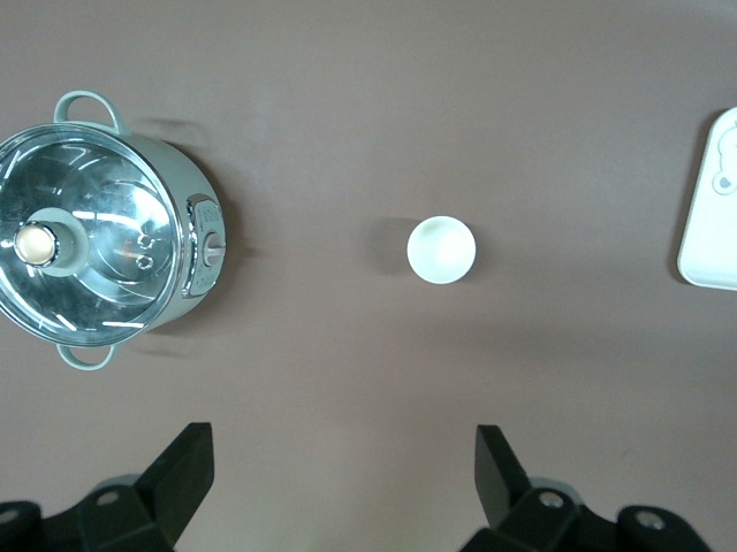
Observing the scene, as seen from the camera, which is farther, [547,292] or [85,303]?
[547,292]

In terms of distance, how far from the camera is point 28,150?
469mm

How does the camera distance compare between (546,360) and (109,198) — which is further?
(546,360)

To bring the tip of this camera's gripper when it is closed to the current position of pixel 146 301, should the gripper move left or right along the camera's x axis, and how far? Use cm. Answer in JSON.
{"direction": "left", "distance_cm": 25.2}

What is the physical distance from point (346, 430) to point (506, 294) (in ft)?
0.974

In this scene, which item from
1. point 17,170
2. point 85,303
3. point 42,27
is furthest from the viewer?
point 42,27

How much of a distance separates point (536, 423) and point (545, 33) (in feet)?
1.674

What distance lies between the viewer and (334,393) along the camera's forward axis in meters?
0.634

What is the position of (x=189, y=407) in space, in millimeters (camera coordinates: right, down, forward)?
(-268, 186, 651)

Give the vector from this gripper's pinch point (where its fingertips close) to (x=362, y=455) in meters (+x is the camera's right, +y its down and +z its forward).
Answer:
(-0.004, 0.193, 0.484)

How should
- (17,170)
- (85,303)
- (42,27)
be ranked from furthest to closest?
1. (42,27)
2. (85,303)
3. (17,170)

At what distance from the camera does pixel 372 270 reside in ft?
1.974

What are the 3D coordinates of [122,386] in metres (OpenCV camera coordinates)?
(-0.367, 0.156, 0.652)

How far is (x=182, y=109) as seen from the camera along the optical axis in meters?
0.579

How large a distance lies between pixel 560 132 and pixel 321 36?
0.322 m

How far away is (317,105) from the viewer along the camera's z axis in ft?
1.866

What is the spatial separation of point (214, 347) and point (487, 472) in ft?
1.842

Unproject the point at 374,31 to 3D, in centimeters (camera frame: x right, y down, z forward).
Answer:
(0.3, -31.0, 55.0)

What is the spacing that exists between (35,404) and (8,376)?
5.6 cm

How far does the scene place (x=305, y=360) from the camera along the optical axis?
2.062ft

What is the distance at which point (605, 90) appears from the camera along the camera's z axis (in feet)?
1.792

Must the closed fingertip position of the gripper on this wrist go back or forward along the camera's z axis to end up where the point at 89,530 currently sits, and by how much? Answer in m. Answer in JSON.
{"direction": "back", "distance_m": 0.071}

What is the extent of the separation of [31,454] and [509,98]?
2.827ft

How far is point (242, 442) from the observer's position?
656 millimetres

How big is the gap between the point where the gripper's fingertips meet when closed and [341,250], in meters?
0.448

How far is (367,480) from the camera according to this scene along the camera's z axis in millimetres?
654
